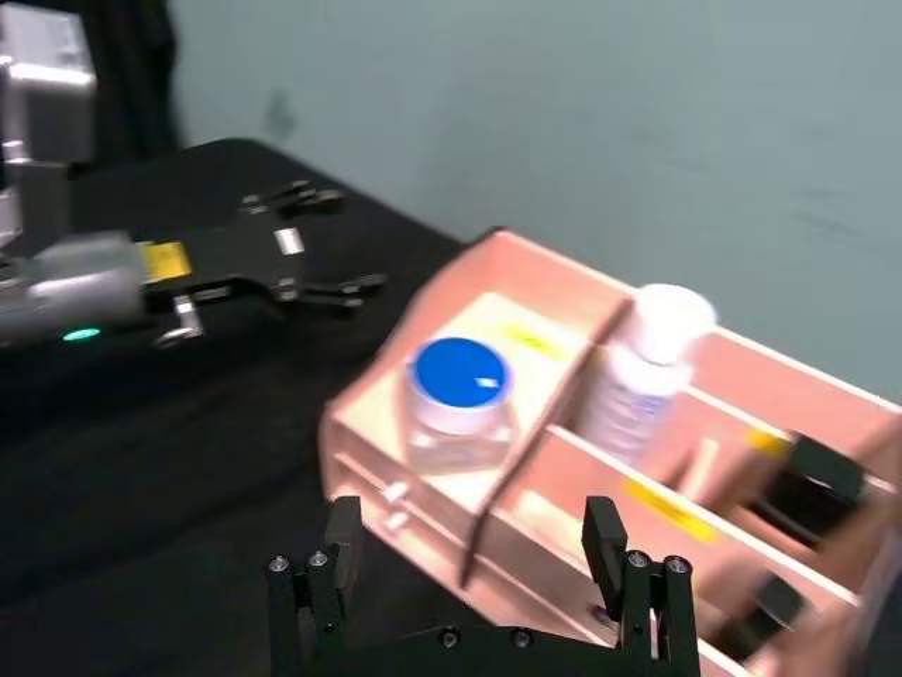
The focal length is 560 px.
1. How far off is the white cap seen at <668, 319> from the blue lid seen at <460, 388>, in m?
About 0.105 metres, straight-line.
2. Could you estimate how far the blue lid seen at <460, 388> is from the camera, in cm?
I'd estimate 28.0 centimetres.
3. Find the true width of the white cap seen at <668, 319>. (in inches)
Best guess: 1.4 inches.
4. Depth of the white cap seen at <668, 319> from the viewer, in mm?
I'd estimate 259 millimetres.
